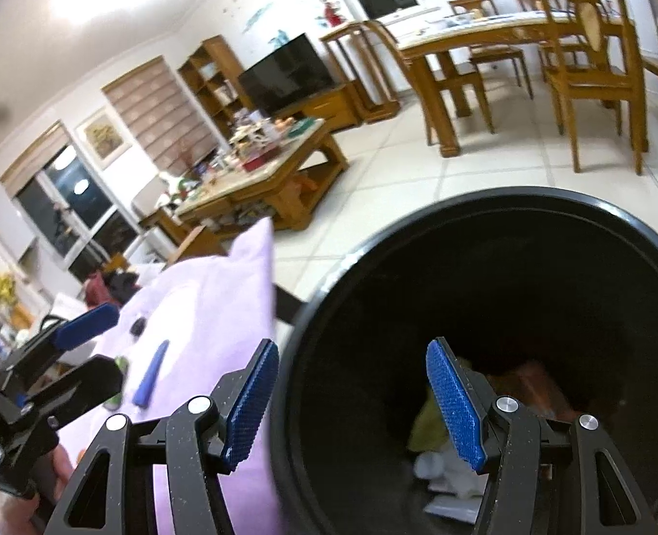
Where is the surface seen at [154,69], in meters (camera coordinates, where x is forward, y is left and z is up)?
(3.074, 2.551, 2.828)

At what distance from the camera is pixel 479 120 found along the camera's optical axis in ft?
6.145

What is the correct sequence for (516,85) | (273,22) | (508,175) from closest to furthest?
(508,175)
(516,85)
(273,22)

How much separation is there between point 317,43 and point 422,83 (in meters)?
2.074

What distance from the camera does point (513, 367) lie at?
0.292 meters

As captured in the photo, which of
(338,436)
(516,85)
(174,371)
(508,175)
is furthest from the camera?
(516,85)

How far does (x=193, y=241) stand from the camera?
1111mm

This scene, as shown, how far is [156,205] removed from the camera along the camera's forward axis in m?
2.989

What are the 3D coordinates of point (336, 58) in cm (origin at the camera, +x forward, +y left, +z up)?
(252.8, -3.6, 212.1)

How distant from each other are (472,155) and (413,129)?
81.6 centimetres

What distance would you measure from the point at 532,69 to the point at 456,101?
3.897 feet

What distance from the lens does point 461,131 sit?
6.120 ft

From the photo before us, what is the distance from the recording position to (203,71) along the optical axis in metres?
3.233

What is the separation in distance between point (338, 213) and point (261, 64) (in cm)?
253.4

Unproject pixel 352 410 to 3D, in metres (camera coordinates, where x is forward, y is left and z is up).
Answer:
(0.232, -0.019, -0.119)

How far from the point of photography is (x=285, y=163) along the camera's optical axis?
1.749 meters

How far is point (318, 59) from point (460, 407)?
11.289 ft

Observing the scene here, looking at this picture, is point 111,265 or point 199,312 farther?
point 111,265

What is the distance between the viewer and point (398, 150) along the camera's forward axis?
2.084 metres

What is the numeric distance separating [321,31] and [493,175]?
2.756 m

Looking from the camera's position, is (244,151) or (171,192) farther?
(171,192)

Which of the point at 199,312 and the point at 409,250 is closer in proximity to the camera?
the point at 409,250

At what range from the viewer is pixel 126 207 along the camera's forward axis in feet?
10.060
